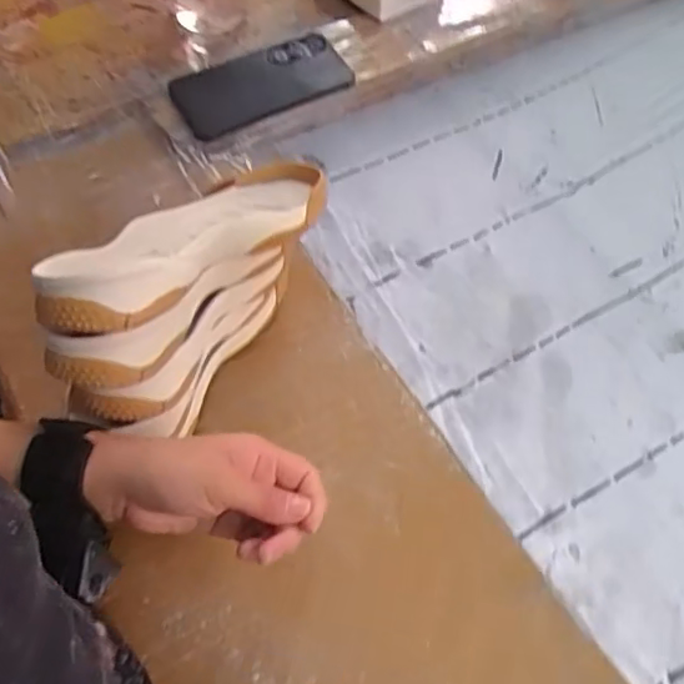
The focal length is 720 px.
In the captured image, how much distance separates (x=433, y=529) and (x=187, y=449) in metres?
0.188

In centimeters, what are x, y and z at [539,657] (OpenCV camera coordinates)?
(12.1, 19.3, 43.9)

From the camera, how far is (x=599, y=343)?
619 millimetres

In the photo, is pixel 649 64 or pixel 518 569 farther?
pixel 649 64

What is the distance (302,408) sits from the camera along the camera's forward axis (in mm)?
533

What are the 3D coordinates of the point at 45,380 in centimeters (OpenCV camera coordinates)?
(-23.3, 3.0, 56.3)

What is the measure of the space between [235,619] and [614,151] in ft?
1.923

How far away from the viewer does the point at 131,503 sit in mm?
393

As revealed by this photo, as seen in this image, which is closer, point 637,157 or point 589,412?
point 589,412

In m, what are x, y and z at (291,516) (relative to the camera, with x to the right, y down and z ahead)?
(-0.028, 0.097, 0.397)

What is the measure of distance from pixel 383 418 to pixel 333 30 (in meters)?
0.442

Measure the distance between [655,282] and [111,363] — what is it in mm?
491

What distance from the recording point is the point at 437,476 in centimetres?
51.2

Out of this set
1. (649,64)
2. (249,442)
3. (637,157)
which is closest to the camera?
(249,442)

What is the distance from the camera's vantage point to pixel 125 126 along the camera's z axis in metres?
0.679

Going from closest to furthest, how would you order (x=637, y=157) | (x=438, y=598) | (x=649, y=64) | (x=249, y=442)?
1. (x=249, y=442)
2. (x=438, y=598)
3. (x=637, y=157)
4. (x=649, y=64)

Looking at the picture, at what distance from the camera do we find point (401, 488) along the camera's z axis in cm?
50.5

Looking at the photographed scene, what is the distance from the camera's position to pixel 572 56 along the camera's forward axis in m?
0.822

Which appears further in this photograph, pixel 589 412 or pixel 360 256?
pixel 360 256

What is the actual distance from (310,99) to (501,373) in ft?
1.028

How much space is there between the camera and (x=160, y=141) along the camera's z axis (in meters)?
0.670

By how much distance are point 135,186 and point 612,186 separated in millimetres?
464

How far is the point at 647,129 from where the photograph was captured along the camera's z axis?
0.758 meters
